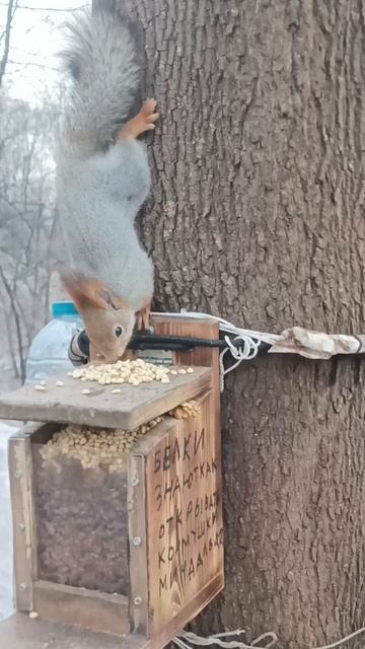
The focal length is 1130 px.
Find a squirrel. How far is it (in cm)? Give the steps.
Location: (105, 183)
Opposite edges: (99, 12), (108, 359)
Span in pixels = √((108 − 99)² + (359 − 12)²) = 347 px
True span ≈ 32.4 cm
Depth = focal length × true span ÷ span in pixels = 1130 × 32.4 ÷ 347 = 105.5 cm
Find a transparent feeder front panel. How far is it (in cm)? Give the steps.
Location: (81, 522)
Opposite edges: (66, 454), (97, 590)
Span in pixels = √((97 − 66)² + (590 − 454)²) = 139 px
True span ≈ 11.7 cm
Depth = focal length × true span ÷ span in pixels = 1130 × 11.7 ÷ 139 = 95.1 cm
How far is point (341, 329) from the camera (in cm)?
107.1
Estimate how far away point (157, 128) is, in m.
1.07
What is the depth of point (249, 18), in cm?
103.1
